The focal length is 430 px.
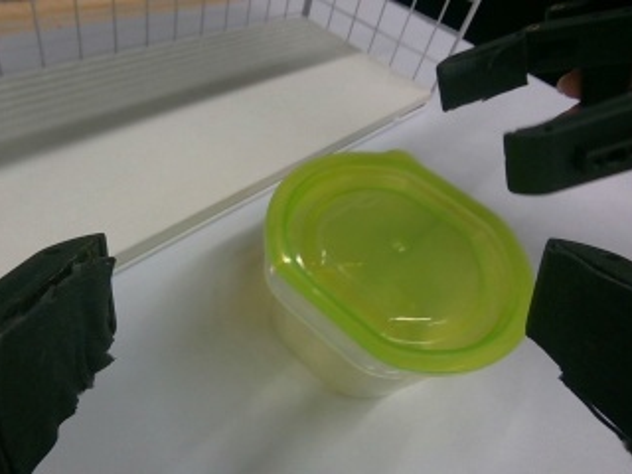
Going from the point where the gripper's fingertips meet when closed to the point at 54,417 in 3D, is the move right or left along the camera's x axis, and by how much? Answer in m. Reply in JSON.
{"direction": "left", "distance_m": 0.043}

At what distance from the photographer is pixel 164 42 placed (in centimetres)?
31.8

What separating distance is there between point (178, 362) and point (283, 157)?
14.0 centimetres

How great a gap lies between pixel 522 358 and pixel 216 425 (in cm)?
15.7

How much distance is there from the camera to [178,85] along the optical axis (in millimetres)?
284

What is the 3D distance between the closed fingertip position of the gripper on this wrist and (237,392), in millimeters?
87

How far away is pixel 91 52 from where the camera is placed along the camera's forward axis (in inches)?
11.79

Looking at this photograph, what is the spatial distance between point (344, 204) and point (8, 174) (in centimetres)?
16.2

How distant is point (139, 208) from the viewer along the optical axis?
8.05 inches

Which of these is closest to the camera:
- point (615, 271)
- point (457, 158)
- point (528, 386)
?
point (615, 271)

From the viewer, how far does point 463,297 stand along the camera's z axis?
6.53 inches

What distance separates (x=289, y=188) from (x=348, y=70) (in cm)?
23.4

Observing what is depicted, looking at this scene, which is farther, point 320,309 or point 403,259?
point 403,259

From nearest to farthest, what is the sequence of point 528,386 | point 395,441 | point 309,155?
point 395,441
point 528,386
point 309,155

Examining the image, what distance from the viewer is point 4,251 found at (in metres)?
0.17

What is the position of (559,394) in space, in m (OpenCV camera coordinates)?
(0.118, 0.076, 0.218)

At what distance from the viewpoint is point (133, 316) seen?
18.1 centimetres

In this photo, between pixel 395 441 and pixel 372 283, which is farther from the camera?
pixel 395 441

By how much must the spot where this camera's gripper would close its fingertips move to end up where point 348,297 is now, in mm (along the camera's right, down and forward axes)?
(11, 13, 34)

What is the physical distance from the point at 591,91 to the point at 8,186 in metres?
0.27

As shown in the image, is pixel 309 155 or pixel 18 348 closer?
pixel 18 348

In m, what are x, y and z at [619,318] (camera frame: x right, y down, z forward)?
(0.050, 0.014, 0.075)

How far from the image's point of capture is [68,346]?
0.07 metres

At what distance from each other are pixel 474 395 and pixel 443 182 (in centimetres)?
9.9

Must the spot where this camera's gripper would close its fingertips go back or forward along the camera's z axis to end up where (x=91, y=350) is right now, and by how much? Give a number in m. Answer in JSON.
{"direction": "back", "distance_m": 0.038}

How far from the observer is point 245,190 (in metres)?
0.24

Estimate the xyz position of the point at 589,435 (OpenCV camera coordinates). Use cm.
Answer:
(12.5, 9.1, 20.7)
